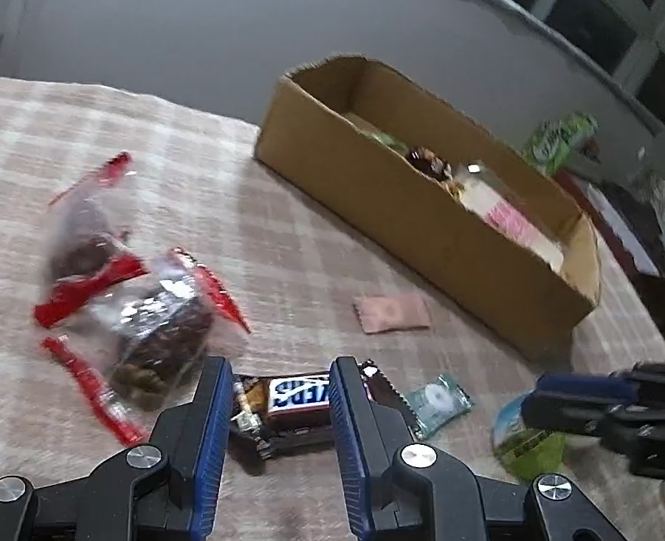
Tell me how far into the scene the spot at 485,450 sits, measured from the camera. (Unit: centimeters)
Approx. 22.0 centimeters
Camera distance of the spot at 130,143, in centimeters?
Approx. 26.2 centimeters
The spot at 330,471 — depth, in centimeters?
Approx. 17.6 centimeters
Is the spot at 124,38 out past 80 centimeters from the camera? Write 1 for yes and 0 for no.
0
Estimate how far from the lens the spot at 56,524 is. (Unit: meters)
Approx. 0.055 meters
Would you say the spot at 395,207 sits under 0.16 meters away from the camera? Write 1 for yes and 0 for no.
0
